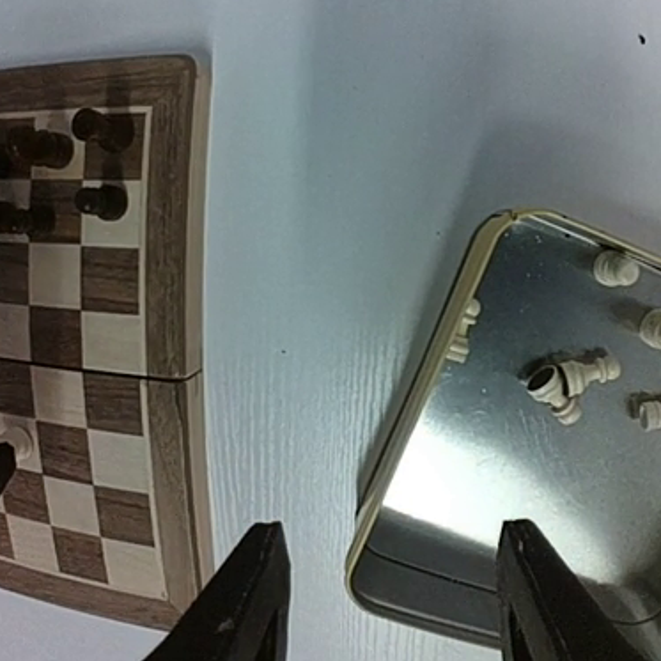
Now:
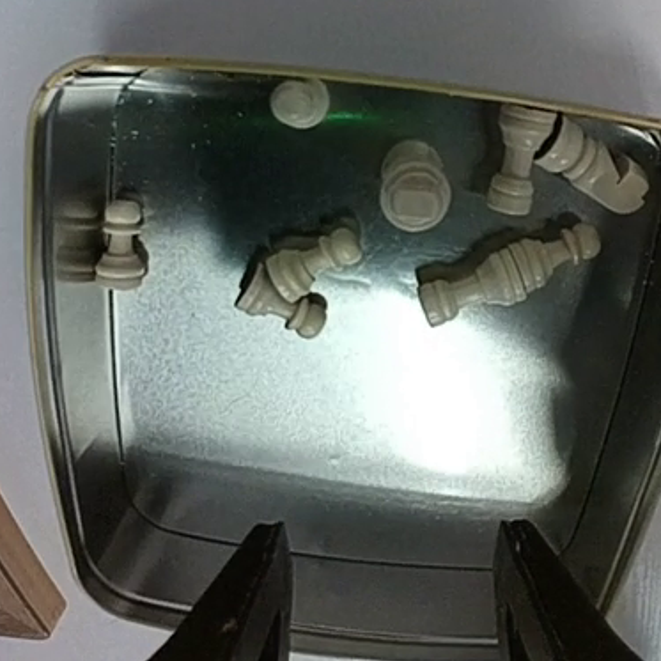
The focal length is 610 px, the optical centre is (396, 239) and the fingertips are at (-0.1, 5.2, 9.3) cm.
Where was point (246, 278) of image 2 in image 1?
[538, 373]
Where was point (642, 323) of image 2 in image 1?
out of view
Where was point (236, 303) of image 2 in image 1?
[531, 389]
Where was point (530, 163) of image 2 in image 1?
out of view
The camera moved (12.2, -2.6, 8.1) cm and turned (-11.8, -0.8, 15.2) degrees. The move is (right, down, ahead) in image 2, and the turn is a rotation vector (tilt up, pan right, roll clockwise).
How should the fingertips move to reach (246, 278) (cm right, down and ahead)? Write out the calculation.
Match in image 1: (538, 373)
Lens distortion: small
Without the rotation = (538, 373) rotated by (11.8, 0.8, -15.2) degrees = (558, 205)
Shift in x = 558 - 246 = 312 px
Pixels from centre = 558 - 396 = 162 px
Depth = (focal length × move right - pixels from centre × move ahead) / shift = (610 × 12.2 - 162 × 8.1) / 312 = (7442 - 1312.2) / 312 = 6129.8 / 312 = 19.6 cm
Right of the camera = (x - centre x) × depth / focal length = (246 - 396) × 19.6 / 610 = -4.8 cm
Down from the camera = (y - centre y) × depth / focal length = (278 - 239) × 19.6 / 610 = 1.3 cm
Offset = (right, down, depth) - fingertips = (-4.8, 1.3, 19.6) - (-0.1, 5.2, 9.3) = (-4.7, -3.9, 10.3) cm
Between the fingers? no
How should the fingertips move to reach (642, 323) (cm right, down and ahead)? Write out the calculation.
Match in image 1: out of view, so can't triangulate
Depth by eye ≈ 19.7 cm
Right of the camera ≈ 8.5 cm
Down from the camera ≈ 2.9 cm
Offset = (right, down, depth) - fingertips = (8.5, 2.9, 19.7) - (-0.1, 5.2, 9.3) = (8.6, -2.3, 10.4) cm
Between the fingers? no
